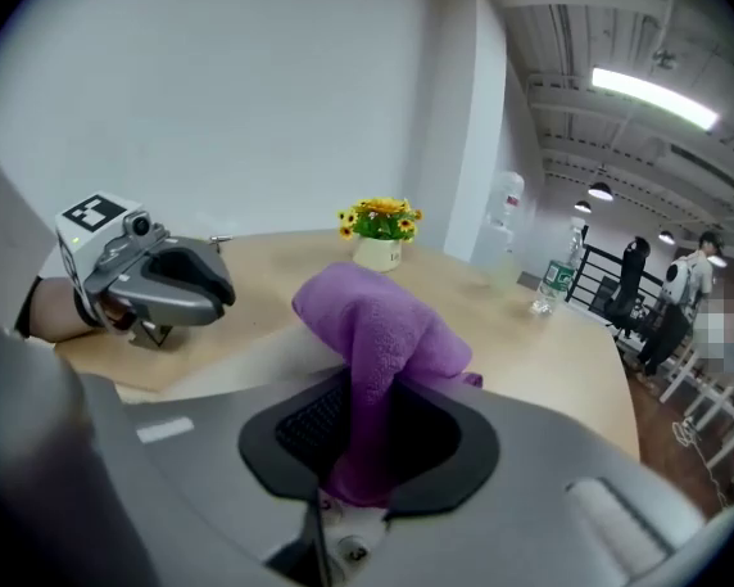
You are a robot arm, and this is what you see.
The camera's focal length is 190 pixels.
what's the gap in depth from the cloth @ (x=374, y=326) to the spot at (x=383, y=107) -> 0.563 metres
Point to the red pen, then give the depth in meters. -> I'd need a view that shows the red pen, and this one doesn't.
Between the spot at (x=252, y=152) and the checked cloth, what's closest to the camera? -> I don't see a checked cloth.
